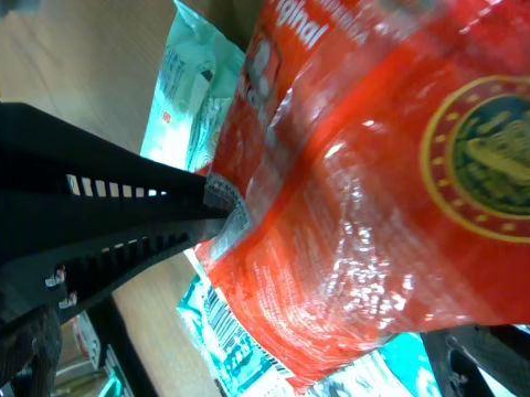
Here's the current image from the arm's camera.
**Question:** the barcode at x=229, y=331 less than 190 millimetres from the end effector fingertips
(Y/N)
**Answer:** Y

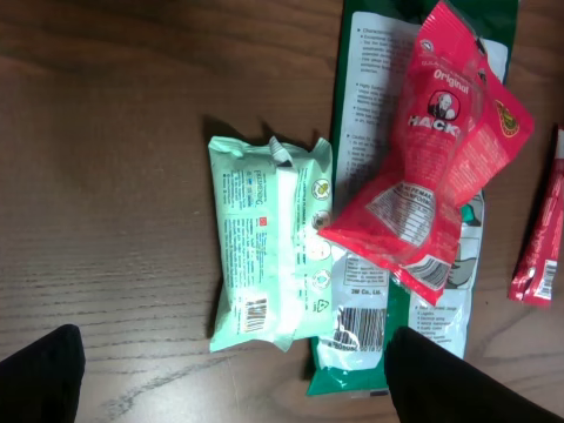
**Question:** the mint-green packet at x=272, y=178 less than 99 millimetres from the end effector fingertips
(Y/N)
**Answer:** N

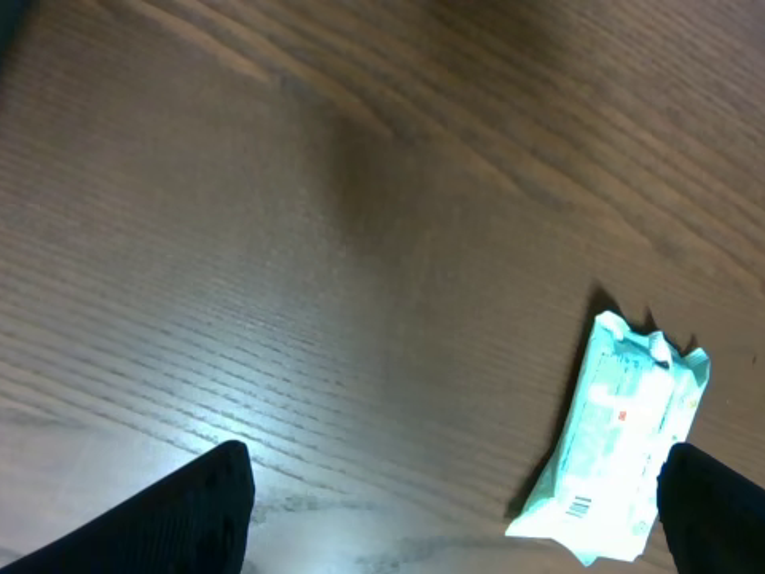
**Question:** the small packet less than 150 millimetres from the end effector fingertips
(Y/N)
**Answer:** N

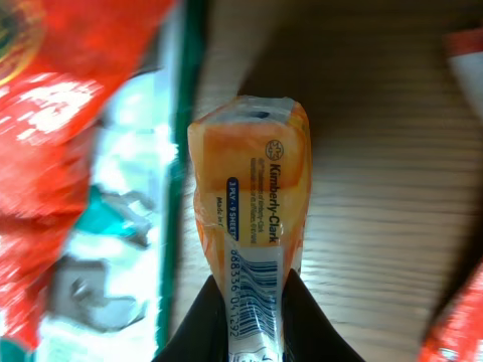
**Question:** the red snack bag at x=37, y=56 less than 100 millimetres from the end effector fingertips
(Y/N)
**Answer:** Y

